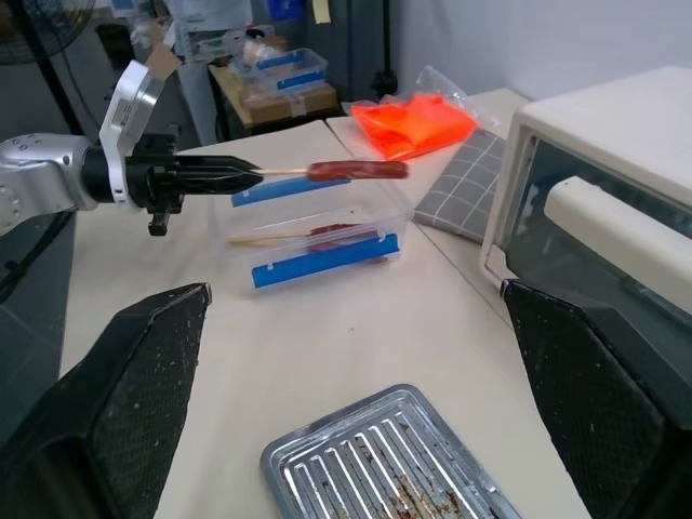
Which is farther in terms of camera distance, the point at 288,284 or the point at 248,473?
the point at 288,284

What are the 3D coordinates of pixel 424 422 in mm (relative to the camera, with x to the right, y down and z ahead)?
(67, 128, 334)

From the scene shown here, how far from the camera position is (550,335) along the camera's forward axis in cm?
8.2

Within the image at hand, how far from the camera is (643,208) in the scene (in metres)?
0.257

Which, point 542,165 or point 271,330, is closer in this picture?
point 542,165

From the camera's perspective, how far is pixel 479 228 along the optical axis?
1.621ft

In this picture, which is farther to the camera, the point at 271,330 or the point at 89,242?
the point at 89,242

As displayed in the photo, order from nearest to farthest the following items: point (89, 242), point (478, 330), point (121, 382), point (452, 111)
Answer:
point (121, 382), point (478, 330), point (89, 242), point (452, 111)

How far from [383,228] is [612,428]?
0.358 meters

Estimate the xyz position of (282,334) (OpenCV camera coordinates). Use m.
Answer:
(-0.055, 0.074, 0.417)

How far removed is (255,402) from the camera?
360 mm

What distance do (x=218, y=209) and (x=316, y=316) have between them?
0.581 ft

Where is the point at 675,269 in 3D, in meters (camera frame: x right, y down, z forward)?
(0.188, 0.006, 0.237)

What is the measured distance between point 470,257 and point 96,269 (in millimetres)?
426

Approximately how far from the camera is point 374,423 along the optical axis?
33.4cm

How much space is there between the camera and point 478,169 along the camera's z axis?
568 millimetres

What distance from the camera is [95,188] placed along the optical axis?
0.359m

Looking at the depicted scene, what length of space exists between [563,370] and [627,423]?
0.016 meters

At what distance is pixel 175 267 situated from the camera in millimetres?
484

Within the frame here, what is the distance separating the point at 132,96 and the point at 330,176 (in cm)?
18.7

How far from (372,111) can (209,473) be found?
0.550 meters

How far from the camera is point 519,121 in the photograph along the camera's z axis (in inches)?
12.78

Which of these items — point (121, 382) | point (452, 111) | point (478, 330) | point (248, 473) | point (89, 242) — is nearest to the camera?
point (121, 382)
